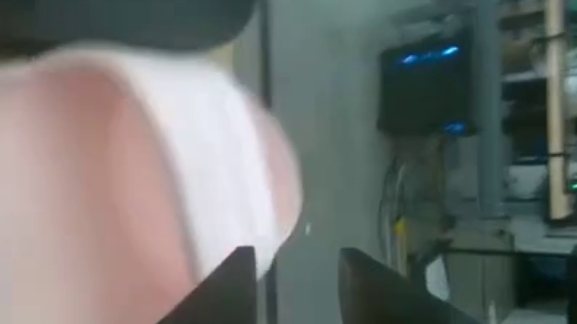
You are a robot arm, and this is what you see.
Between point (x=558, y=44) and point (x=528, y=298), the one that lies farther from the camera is point (x=528, y=298).
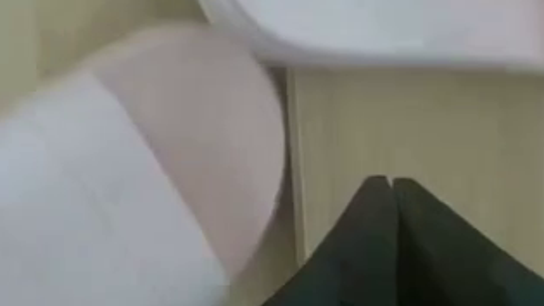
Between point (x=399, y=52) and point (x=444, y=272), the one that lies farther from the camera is point (x=399, y=52).
